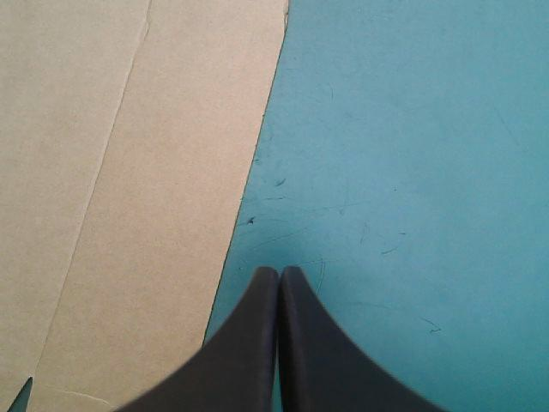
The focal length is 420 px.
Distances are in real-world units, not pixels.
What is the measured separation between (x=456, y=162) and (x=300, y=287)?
22.2 cm

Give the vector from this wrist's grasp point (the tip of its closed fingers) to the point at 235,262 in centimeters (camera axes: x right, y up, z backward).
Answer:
(-2.6, -1.8, -15.6)

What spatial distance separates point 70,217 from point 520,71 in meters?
0.32

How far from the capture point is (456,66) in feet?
0.98

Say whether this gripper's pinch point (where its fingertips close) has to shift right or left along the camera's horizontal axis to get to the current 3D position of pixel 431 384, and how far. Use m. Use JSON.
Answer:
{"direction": "right", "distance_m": 0.099}

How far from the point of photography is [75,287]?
27.8 centimetres

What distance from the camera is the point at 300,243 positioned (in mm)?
281

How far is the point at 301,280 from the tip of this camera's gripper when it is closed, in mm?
19

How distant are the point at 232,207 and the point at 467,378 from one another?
185 millimetres

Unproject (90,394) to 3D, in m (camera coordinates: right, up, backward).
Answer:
(-0.114, -0.130, -0.266)

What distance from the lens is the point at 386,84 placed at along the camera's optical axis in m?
0.30

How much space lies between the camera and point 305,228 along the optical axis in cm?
28.2

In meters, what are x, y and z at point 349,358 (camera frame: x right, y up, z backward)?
(0.013, -0.030, -0.075)

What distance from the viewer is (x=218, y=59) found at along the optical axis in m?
0.30

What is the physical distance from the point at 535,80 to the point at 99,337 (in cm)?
33.9

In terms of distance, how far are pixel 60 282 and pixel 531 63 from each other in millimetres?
352

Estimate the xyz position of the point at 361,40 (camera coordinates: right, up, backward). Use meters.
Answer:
(0.062, 0.103, -0.301)

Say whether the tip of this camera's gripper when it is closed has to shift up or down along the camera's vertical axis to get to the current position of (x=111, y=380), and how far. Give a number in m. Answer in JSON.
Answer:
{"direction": "down", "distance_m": 0.089}

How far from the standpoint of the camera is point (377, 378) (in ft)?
0.23

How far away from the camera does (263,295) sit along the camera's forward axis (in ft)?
0.33

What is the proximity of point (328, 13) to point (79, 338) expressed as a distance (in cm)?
27.6

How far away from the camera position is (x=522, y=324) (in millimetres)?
273
